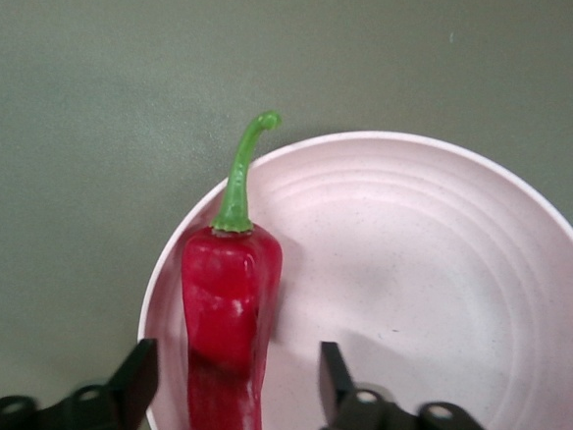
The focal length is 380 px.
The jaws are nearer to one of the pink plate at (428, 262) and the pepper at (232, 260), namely the pepper.
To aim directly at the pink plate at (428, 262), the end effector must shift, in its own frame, up.
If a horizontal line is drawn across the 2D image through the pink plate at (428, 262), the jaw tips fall below it.
